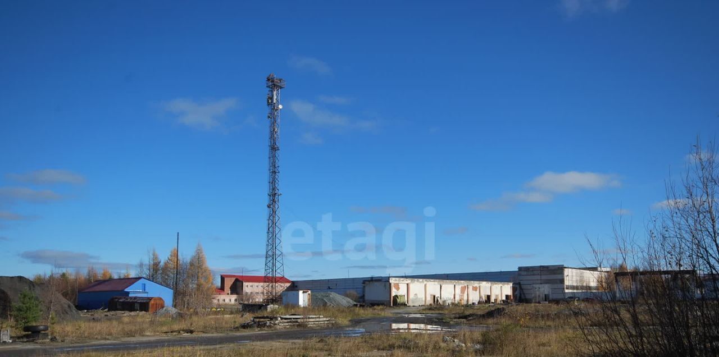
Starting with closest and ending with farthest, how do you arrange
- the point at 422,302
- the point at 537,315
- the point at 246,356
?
1. the point at 246,356
2. the point at 537,315
3. the point at 422,302

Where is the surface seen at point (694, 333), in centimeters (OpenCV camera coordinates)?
(477, 220, 790)

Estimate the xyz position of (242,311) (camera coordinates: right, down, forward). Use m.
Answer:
(-10.54, 12.00, 49.97)

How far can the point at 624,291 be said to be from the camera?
855cm

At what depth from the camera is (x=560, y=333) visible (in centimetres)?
2011

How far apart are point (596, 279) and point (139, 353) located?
43.9ft

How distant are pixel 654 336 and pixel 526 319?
19.6m

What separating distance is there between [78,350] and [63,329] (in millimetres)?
10409

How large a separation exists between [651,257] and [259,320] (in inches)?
1067

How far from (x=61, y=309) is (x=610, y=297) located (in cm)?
3999

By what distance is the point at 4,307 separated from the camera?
37.5m

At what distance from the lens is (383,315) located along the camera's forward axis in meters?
48.1

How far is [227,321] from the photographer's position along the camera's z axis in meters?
35.2

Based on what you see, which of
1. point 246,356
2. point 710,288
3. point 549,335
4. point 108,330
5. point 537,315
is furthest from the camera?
point 537,315

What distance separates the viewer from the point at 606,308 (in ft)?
28.8

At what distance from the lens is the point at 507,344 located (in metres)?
16.7

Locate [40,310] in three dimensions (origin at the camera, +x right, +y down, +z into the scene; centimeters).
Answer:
(-1669, 691, 2902)

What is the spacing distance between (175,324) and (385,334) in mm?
15500

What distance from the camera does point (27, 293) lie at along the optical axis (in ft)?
91.9

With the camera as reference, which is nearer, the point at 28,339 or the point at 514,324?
the point at 514,324

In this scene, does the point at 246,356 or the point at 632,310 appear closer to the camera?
the point at 632,310

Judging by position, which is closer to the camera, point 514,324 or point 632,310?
point 632,310

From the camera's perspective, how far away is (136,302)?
2253 inches
